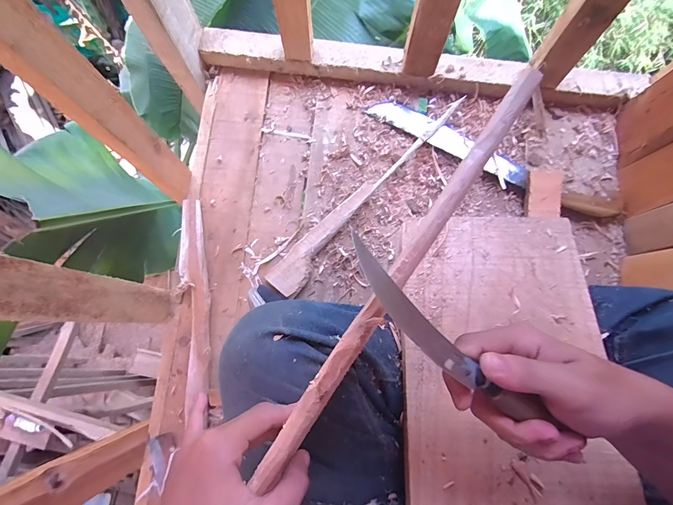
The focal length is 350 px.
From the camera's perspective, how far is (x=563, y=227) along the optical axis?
1.372ft

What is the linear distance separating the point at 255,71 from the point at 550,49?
46.1 cm

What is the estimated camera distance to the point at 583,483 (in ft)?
1.02

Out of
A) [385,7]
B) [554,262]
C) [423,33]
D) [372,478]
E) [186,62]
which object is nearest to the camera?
[372,478]

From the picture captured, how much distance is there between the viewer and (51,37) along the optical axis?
11.88 inches

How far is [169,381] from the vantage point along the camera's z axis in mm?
533

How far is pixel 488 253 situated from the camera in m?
0.41

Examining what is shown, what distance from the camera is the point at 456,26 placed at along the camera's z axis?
1.90 meters

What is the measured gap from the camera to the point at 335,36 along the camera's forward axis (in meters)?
1.10

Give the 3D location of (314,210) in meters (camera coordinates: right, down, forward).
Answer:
(-0.037, -0.069, 0.581)

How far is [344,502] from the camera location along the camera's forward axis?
1.081 feet

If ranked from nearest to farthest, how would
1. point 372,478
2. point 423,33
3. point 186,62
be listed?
point 372,478 < point 423,33 < point 186,62

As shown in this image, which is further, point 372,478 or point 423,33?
point 423,33

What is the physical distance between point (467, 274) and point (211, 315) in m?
0.38

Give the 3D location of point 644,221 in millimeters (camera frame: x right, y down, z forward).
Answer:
(434, -44, 499)

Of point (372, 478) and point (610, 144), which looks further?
point (610, 144)

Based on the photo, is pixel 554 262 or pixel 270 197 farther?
pixel 270 197

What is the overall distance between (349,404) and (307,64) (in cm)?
52.5

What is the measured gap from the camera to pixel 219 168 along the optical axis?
1.940 feet

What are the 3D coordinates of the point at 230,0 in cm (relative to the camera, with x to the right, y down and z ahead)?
(-31.6, -74.6, 104.9)

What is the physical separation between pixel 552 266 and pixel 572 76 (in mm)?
384

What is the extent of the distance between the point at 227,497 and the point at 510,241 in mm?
372

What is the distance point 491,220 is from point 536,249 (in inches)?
2.30
